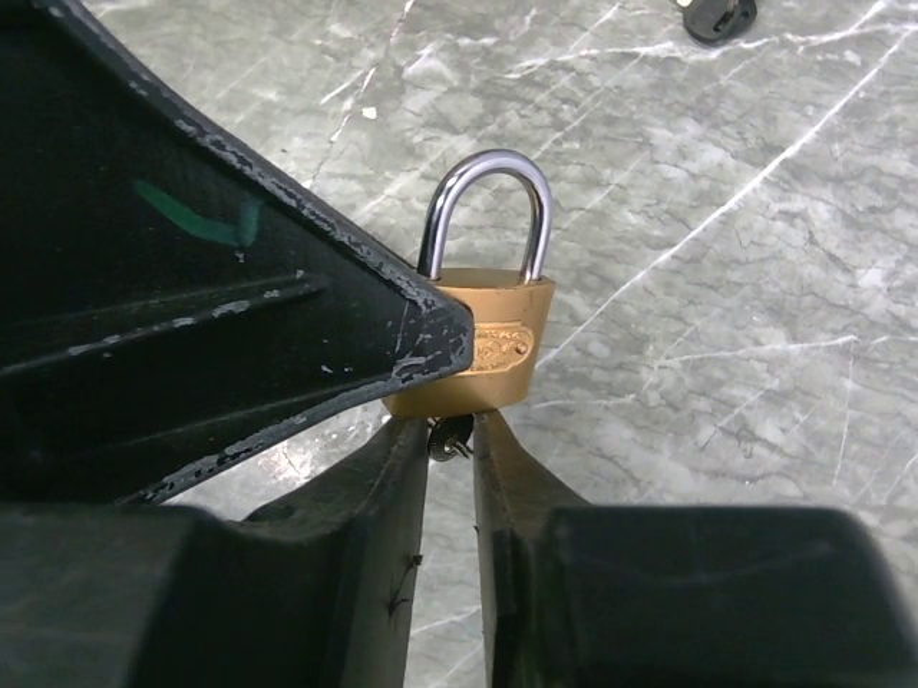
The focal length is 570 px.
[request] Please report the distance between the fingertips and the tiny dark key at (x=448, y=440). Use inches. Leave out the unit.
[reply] 0.5
